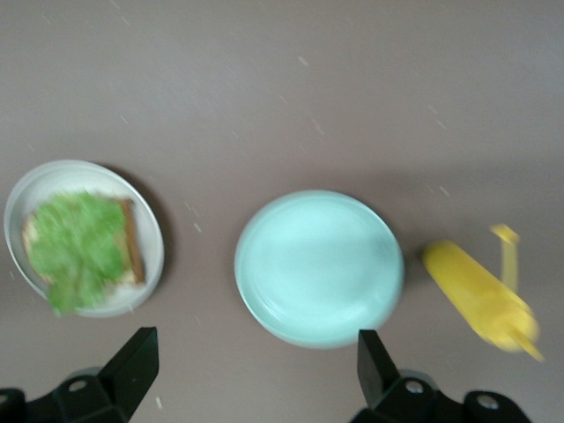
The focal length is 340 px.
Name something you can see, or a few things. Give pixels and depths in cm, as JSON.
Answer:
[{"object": "beige plate", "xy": [53, 176], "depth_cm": 41.3}, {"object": "green lettuce leaf", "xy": [77, 247], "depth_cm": 41.8}, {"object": "mint-green plate", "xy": [317, 263], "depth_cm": 43.1}]

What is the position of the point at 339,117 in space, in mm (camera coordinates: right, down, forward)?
(63, -109, 390)

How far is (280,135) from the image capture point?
0.400 metres

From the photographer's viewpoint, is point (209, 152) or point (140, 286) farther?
point (140, 286)

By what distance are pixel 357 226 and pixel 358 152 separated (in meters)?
0.089

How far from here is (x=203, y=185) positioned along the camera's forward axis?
42.1cm

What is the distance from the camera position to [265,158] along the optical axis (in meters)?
0.407

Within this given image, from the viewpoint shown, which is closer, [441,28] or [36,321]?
[441,28]

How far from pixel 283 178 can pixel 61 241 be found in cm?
28.5

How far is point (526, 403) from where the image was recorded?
46.8 centimetres

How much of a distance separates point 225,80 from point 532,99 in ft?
1.126

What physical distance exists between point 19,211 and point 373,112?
44.9cm

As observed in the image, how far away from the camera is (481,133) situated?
38.5 centimetres

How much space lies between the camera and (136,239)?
43.5 centimetres

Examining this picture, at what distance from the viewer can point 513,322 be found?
277mm

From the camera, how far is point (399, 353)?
462 mm

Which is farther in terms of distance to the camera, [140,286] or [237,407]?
[237,407]

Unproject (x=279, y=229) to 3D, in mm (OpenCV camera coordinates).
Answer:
(-6, 20, 420)
